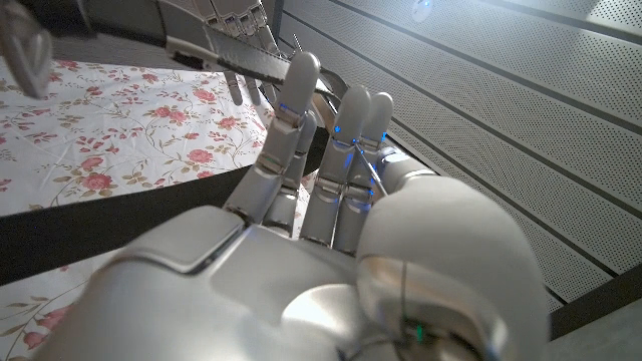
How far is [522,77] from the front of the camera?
91.8 cm

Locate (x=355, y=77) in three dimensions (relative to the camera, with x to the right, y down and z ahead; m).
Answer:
(0.207, -0.695, 1.521)

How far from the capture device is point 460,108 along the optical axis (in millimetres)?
1097

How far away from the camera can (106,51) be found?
88.2cm

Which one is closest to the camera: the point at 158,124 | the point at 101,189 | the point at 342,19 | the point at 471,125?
the point at 101,189

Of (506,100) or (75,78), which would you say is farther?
(506,100)

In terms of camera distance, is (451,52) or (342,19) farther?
(342,19)

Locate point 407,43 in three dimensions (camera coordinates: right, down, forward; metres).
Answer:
(0.457, -0.739, 1.236)

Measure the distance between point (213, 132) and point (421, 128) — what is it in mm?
1054

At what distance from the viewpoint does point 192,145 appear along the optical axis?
691mm

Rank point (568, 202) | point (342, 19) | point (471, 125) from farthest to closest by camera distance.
point (342, 19) > point (471, 125) > point (568, 202)

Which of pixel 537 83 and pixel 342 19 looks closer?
pixel 537 83

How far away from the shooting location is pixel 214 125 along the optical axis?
31.58 inches

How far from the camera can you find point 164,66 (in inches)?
38.53

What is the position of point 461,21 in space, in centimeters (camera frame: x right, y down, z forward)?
(63.6, -71.5, 103.8)

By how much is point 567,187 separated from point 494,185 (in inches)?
9.22

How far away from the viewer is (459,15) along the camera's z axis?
104.0 cm

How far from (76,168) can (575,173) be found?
157.2 centimetres

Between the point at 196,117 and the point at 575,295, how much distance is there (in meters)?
1.62

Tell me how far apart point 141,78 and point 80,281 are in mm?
792

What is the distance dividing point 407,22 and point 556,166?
95.2cm

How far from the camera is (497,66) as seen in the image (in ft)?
3.19

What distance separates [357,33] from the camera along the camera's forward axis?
4.777 feet
